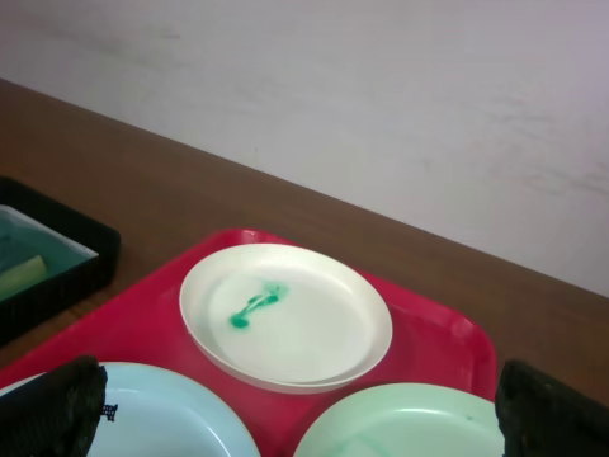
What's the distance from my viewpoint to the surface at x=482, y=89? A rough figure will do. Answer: approx. 53 cm
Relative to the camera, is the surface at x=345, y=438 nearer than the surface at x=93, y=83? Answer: yep
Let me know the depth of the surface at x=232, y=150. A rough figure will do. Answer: approx. 70 cm
